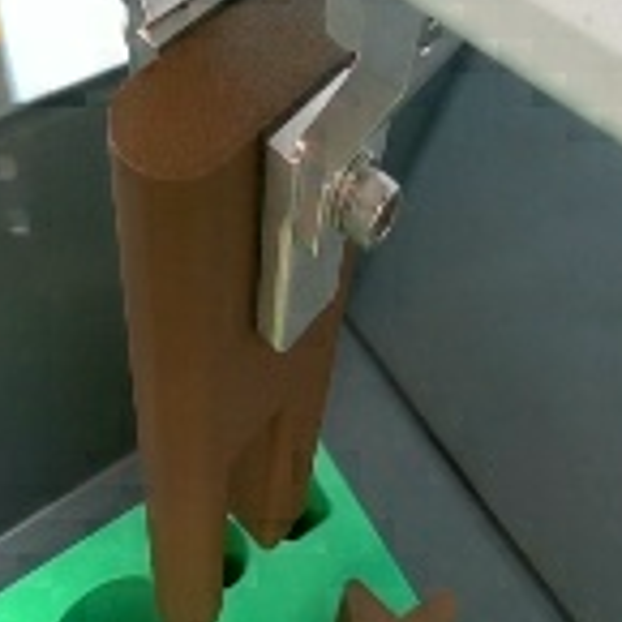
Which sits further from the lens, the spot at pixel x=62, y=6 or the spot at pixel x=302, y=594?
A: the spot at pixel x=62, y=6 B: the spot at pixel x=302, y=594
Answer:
A
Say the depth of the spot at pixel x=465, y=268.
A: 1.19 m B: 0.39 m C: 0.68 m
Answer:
B
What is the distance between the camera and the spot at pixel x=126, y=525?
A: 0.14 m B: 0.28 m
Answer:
B
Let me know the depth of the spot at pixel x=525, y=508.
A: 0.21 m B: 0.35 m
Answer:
B
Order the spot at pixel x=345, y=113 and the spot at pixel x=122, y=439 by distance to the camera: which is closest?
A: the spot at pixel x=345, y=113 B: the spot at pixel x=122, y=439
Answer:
A
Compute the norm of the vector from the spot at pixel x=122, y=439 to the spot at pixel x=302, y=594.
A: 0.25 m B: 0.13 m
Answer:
B
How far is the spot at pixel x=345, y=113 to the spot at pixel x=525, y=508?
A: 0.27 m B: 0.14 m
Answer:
A
